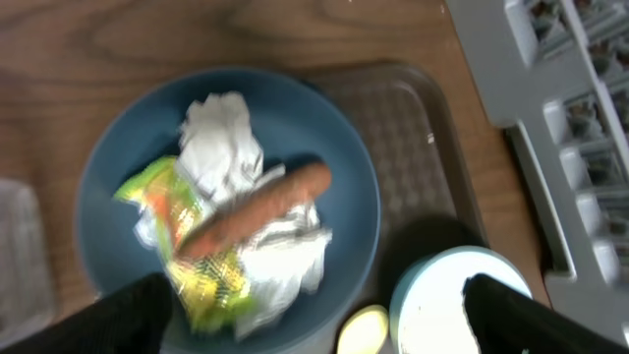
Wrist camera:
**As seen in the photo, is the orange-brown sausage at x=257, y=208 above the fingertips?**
Yes.

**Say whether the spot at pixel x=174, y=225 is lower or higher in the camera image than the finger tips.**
Higher.

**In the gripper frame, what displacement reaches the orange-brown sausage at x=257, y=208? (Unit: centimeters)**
4.3 centimeters left, then 5.0 centimeters down, then 12.7 centimeters forward.

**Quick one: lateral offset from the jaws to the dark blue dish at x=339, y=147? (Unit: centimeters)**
1.8 centimeters right.

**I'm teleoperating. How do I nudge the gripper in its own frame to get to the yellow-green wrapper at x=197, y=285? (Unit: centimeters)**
8.4 centimeters left, then 9.5 centimeters down, then 9.7 centimeters forward.

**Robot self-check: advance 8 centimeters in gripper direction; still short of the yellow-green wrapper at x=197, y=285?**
Yes.

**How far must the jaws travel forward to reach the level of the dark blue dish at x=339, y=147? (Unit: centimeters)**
16.0 centimeters.

